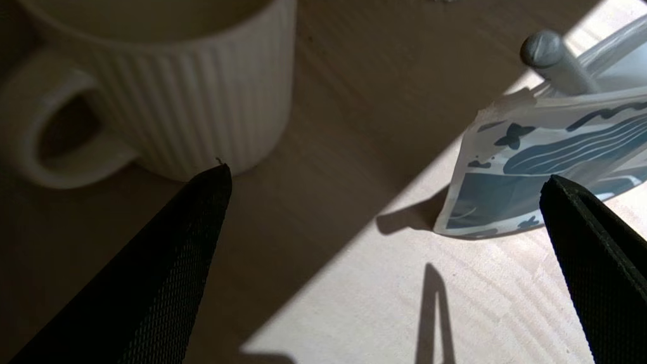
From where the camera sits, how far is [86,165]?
0.17 m

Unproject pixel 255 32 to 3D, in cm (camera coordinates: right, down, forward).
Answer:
(-2.1, -4.7, 13.3)

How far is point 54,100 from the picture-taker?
0.435ft

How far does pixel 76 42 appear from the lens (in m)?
0.12

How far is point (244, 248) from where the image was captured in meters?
0.19

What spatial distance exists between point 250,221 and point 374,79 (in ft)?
0.36

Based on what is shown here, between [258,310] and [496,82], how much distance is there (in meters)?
0.19

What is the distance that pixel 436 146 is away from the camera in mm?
223

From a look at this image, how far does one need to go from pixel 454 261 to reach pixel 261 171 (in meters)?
0.10

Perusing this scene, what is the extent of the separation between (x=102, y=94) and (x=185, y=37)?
9.5 cm

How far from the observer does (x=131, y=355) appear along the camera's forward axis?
2.66 inches

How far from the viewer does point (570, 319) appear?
18.9 centimetres

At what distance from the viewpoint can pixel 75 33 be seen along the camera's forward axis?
0.12 meters

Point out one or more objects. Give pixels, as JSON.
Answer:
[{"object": "bag", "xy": [594, 146]}]

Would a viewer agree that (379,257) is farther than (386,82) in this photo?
No

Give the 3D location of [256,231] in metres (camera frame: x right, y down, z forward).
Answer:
(-0.031, 0.023, 0.195)

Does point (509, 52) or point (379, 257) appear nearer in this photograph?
point (379, 257)

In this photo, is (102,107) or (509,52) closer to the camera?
(102,107)
